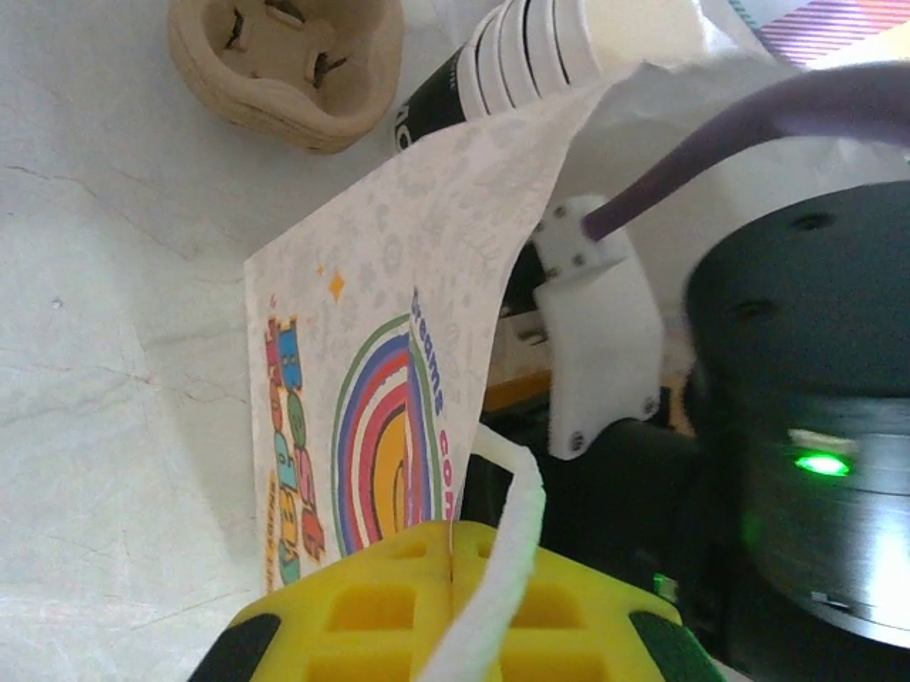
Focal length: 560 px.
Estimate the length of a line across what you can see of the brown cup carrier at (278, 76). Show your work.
True span ≈ 10.1 cm
Edge pixels: (182, 76), (397, 76)
Span in the image = 397 - 182 = 215 px
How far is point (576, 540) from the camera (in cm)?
16.6
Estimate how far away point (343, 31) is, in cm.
30.2
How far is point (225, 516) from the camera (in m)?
0.306
